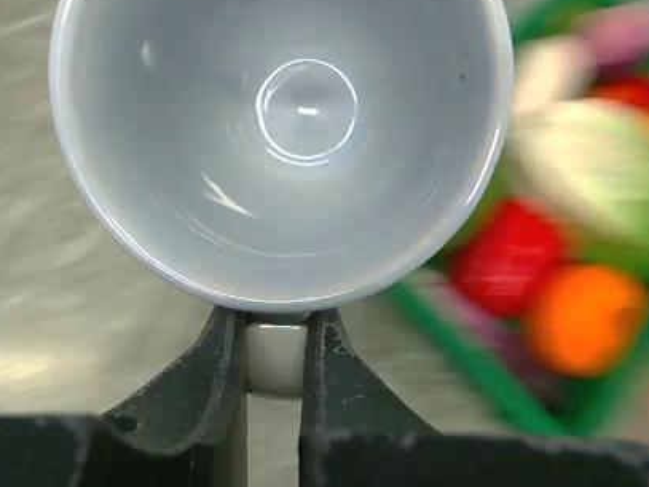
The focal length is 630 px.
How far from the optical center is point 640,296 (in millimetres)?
480

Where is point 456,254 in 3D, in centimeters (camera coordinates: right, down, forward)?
(9.5, 0.8, 45.1)

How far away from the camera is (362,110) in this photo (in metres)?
0.149

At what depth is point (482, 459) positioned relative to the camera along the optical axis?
0.110ft

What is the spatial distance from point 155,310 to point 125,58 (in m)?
0.314

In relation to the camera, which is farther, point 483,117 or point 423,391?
point 423,391

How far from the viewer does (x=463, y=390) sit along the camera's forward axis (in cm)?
47.4

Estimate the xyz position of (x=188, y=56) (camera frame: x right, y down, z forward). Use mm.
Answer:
(-30, -41, 135)

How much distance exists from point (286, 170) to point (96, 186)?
0.050m

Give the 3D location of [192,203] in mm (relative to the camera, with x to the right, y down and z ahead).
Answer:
(-28, -9, 133)

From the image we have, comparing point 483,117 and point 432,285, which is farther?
point 432,285

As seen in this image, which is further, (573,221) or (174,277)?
(573,221)

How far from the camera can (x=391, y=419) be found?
77 mm

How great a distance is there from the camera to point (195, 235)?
5.00 inches

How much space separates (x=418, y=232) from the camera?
0.118m

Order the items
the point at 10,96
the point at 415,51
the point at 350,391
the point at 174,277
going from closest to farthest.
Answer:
1. the point at 350,391
2. the point at 174,277
3. the point at 415,51
4. the point at 10,96

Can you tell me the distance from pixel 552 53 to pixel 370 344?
0.289m

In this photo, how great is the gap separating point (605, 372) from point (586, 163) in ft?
0.497

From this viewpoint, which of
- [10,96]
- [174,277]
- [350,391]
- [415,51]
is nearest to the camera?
[350,391]

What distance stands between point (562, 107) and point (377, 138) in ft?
1.140

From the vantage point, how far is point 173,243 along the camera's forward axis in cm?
11.9

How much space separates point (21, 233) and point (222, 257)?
0.328 meters

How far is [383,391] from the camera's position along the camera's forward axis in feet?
0.290
